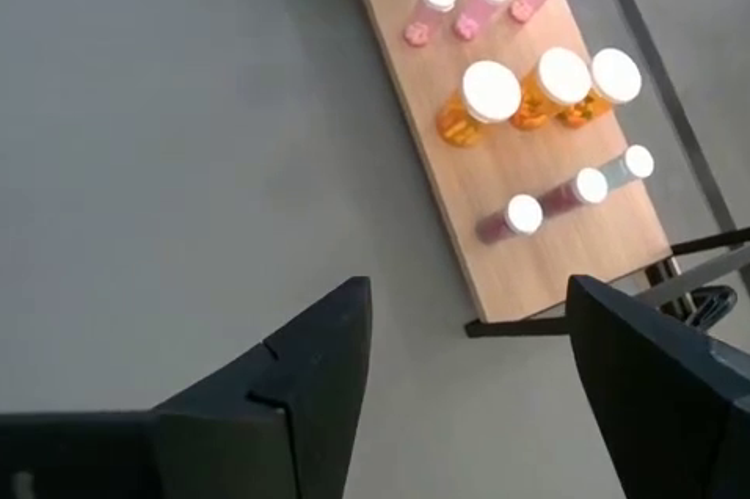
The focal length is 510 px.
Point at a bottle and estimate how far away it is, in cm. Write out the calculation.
Position in the image: (556, 80)
Edge pixels: (522, 130), (578, 56)
Size in pixels = sqrt((578 - 522)^2 + (130 - 56)^2) = 93 px
Actual size: about 7.2 cm
Depth = focal length * actual size / size in pixels = 510 * 7.2 / 93 = 39.5 cm
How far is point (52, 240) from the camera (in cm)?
34.3
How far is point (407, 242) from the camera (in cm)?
42.7
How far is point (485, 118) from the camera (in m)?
0.35
